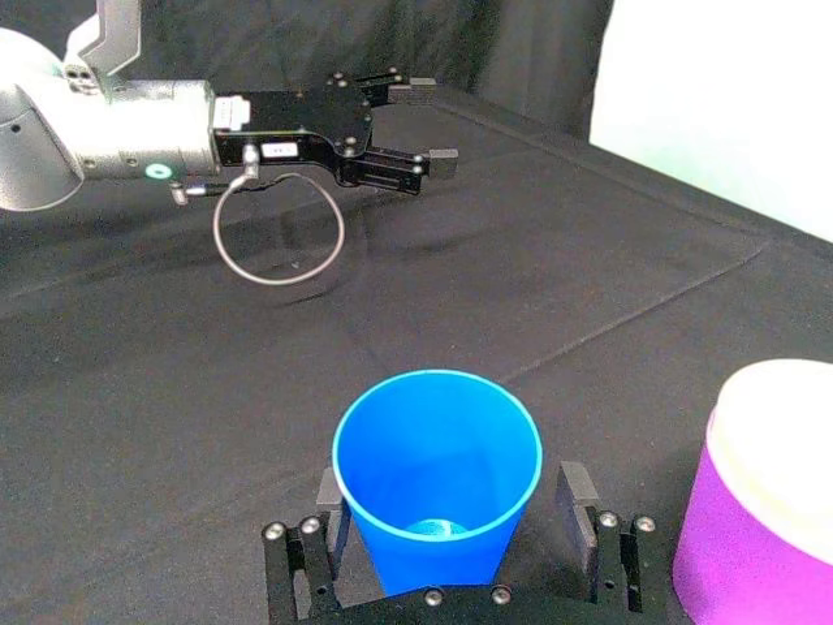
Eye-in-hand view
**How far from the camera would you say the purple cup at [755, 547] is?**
Maybe 138 mm.

